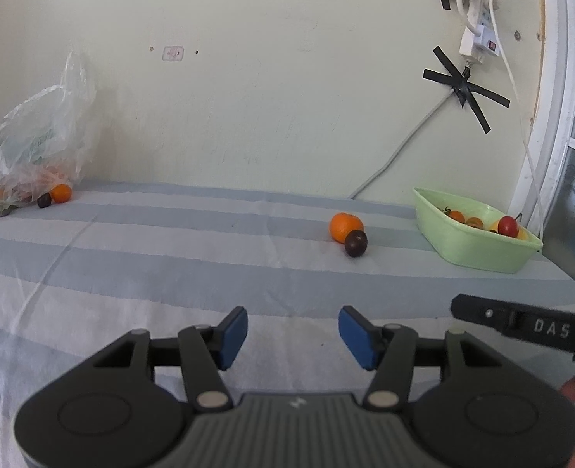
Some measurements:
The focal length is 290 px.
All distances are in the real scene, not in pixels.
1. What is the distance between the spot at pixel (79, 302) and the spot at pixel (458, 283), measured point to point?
roughly 34.7 cm
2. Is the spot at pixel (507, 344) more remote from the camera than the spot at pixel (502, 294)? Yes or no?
no
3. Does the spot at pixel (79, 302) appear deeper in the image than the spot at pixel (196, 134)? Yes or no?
no
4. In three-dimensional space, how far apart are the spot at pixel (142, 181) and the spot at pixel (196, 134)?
roughly 12.5 cm
